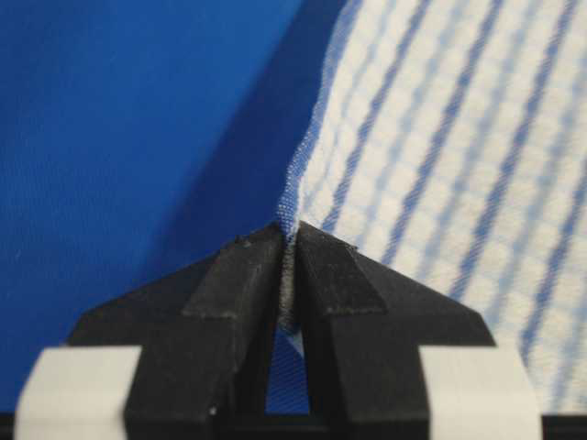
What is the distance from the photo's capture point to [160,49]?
231 millimetres

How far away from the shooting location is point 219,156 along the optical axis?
0.714 feet

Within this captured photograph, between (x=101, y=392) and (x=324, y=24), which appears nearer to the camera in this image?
(x=101, y=392)

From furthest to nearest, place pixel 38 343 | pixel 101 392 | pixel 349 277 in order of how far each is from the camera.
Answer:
pixel 38 343
pixel 349 277
pixel 101 392

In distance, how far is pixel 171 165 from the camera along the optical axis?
0.712ft

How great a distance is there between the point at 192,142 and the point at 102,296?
65 mm

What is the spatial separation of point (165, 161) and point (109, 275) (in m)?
0.046

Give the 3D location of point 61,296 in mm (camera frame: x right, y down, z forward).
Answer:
(-77, 28, 203)

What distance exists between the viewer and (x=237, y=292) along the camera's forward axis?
10.5 centimetres

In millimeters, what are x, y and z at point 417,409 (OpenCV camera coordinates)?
(17, 24, 72)

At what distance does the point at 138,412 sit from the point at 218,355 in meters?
0.018

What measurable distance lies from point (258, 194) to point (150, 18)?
3.44 inches

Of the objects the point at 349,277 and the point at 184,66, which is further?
the point at 184,66

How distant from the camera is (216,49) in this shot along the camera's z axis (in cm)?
23.1

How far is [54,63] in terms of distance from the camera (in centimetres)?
23.0

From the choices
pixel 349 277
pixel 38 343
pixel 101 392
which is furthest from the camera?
pixel 38 343

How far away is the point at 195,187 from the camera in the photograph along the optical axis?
214mm

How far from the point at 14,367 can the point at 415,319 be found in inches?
6.12

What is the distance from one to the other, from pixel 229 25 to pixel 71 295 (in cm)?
12.1

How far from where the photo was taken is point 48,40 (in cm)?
23.3

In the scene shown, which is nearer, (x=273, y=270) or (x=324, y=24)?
(x=273, y=270)

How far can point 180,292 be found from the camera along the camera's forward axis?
102mm

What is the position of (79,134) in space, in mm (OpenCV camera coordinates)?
(-77, -31, 221)
